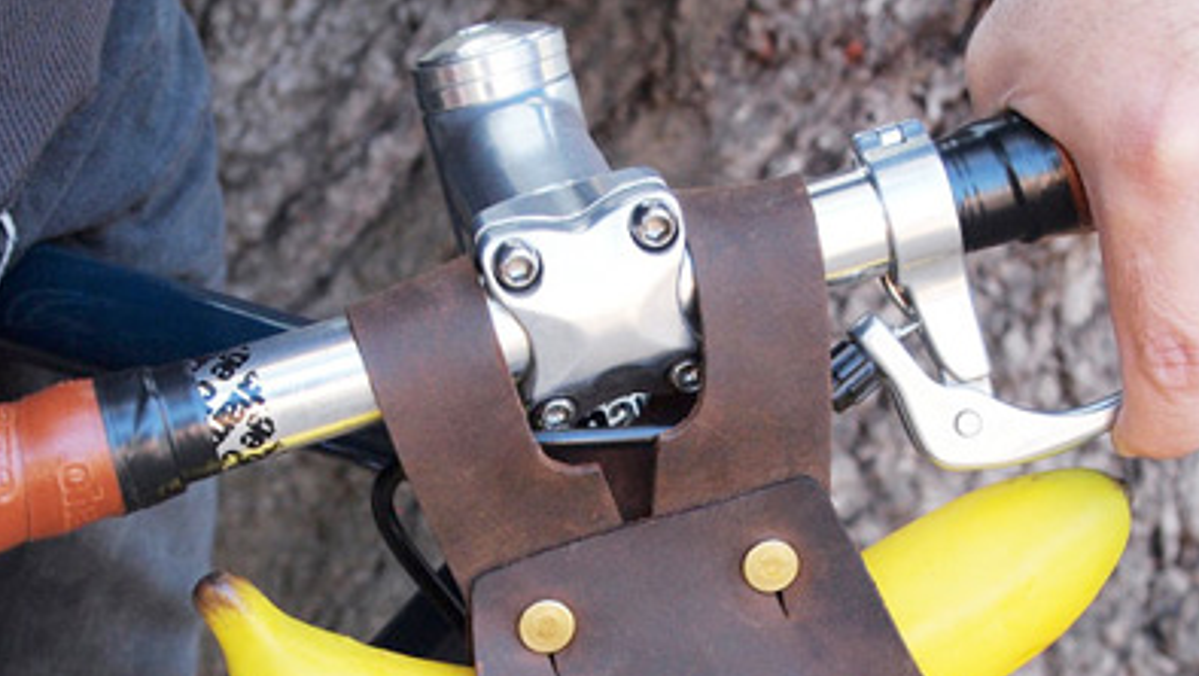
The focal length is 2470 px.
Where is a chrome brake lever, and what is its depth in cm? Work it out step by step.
Pixel: (947, 324)
Edge pixels: (871, 132), (1005, 467)
Apparent size = √((1005 - 871)² + (467 - 132)²) = 361 px
Physical size ≈ 7.8 cm
Distance from the camera = focal length × physical size / apparent size = 2470 × 7.8 / 361 = 53.4 cm
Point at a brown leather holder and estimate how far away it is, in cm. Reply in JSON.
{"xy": [661, 595], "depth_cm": 53.1}
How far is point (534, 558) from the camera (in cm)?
53.2
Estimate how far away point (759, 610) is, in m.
0.535
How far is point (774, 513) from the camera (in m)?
0.536
